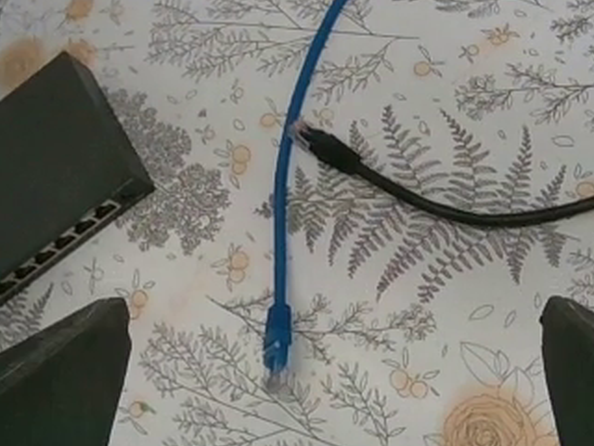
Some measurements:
If a cloth were dragged sideways across the view toward the left, which would be the final one it met, the plug or the switch? Answer: The switch
In a mirrored copy of the camera image, which side of the plug would the switch appear on: right or left? Answer: Right
If y counts upward from the bottom of the image, does max(y of the plug, y of the switch) equal the y of the plug? Answer: No
Suppose the gripper picks items starting from the bottom of the frame and working up. Which of the plug or the switch does it pick second? Answer: The switch
